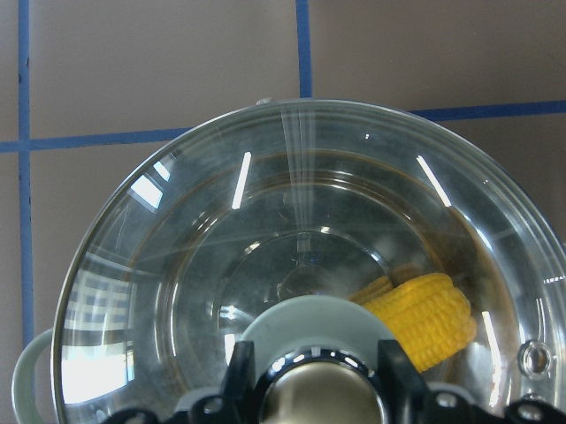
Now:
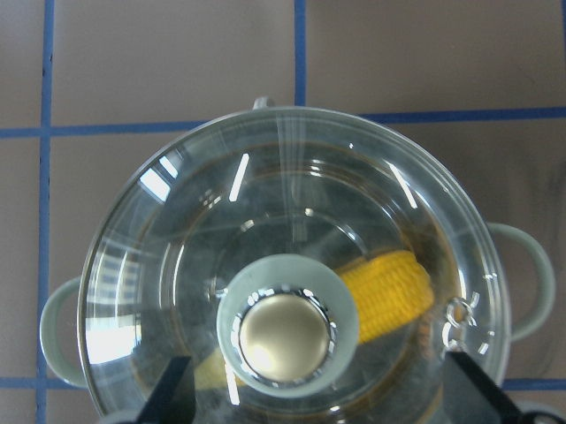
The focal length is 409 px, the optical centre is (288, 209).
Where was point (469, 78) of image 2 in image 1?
[495, 67]
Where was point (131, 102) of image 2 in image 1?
[117, 109]
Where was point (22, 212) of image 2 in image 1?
[2, 236]
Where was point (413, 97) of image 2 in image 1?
[433, 91]
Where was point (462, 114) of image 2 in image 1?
[490, 108]
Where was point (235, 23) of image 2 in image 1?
[230, 16]
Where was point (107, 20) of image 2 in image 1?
[87, 19]
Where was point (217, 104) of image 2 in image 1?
[214, 108]
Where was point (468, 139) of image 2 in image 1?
[497, 136]
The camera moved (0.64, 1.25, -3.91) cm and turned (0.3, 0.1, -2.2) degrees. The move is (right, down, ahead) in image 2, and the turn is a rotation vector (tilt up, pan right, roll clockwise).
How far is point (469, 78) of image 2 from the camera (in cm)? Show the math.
In image 1: (495, 67)
Lens distortion: small
Corrected for the turn = (495, 67) rotated by (-0.3, -0.1, 2.2) degrees = (499, 78)
Parallax in x = 499 - 469 = 30 px
Pixels from centre = 499 - 288 = 211 px
Depth = (focal length * move right - pixels from centre * move ahead) / parallax = (409 * 0.64 - 211 * (-3.91)) / 30 = (261.76 - (-825.01)) / 30 = 1086.77 / 30 = 36.2 cm
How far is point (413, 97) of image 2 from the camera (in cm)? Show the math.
In image 1: (433, 91)
Lens distortion: small
Corrected for the turn = (433, 91) rotated by (-0.3, -0.1, 2.2) degrees = (436, 99)
Parallax in x = 436 - 413 = 23 px
Pixels from centre = 436 - 288 = 148 px
Depth = (focal length * move right - pixels from centre * move ahead) / parallax = (409 * 0.64 - 148 * (-3.91)) / 23 = (261.76 - (-578.68)) / 23 = 840.44 / 23 = 36.5 cm
